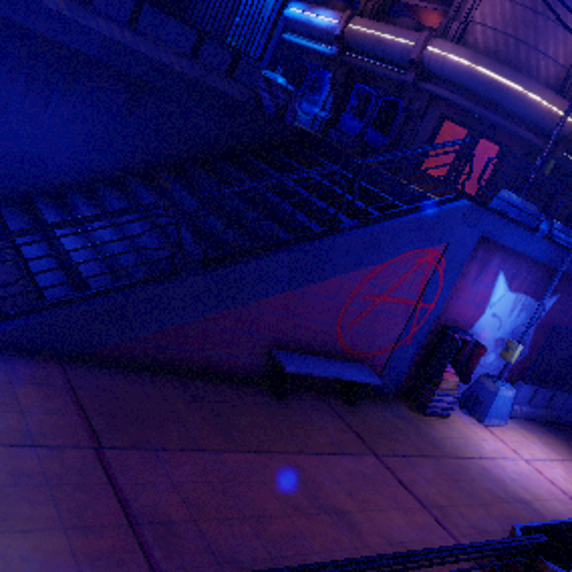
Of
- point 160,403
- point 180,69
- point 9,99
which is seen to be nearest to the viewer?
point 160,403

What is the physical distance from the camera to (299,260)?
11398 millimetres

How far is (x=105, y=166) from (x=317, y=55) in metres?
15.9

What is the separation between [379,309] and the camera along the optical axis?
13.0 metres

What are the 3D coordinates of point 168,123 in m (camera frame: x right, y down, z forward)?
(-2.67, -3.79, 16.09)

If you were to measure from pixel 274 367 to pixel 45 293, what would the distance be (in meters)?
4.05

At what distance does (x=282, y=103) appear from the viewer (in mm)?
18310

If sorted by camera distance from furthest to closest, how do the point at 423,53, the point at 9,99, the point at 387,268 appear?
the point at 423,53 → the point at 9,99 → the point at 387,268

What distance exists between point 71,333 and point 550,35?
1859 cm

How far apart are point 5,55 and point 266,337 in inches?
309

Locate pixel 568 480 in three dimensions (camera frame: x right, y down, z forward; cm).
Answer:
(663, 455, 1407)

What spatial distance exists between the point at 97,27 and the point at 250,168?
4.35m

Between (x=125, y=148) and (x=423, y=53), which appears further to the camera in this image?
(x=423, y=53)

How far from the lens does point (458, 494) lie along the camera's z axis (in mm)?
11044

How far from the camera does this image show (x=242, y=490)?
28.1 ft

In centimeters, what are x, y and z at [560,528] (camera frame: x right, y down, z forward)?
(428, 378, 932)

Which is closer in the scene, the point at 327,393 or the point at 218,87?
the point at 327,393

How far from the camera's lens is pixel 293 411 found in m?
11.5

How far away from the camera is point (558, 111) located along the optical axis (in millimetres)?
20832

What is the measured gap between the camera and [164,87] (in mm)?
15686

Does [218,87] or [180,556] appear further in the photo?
[218,87]

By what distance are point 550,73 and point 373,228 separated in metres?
13.5

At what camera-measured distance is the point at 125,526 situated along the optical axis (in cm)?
709
